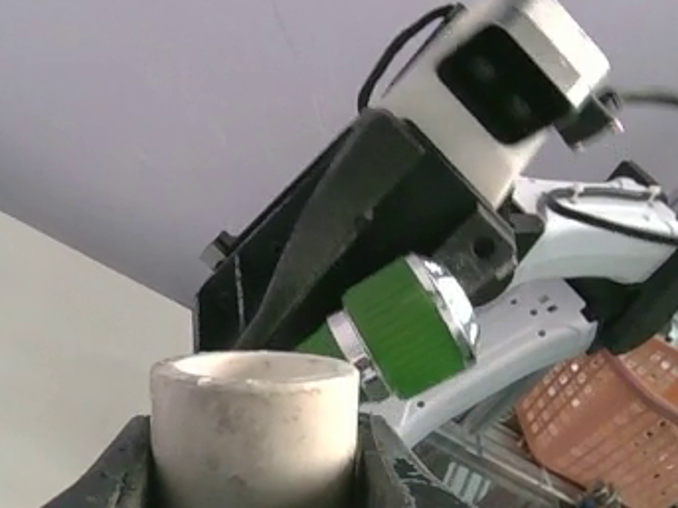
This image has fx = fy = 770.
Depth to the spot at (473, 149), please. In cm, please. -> 28.3
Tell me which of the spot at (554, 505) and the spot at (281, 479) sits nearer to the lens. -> spot at (281, 479)
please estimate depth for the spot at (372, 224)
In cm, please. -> 27.0
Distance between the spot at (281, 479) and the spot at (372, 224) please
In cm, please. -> 16.1
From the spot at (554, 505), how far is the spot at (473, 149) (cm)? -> 75.9
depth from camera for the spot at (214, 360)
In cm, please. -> 13.9
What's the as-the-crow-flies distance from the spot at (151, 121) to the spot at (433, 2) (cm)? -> 30.3
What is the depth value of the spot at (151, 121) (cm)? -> 80.7
